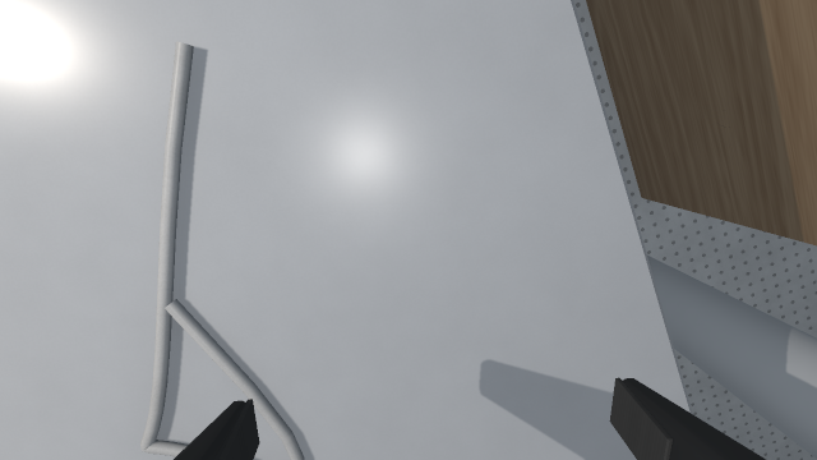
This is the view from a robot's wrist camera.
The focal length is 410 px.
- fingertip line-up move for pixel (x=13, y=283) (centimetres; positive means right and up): -16.1, 1.1
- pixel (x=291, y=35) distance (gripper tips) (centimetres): 13.2
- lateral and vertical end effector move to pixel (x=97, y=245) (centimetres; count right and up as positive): -12.6, 2.5
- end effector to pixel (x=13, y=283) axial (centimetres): 6.7
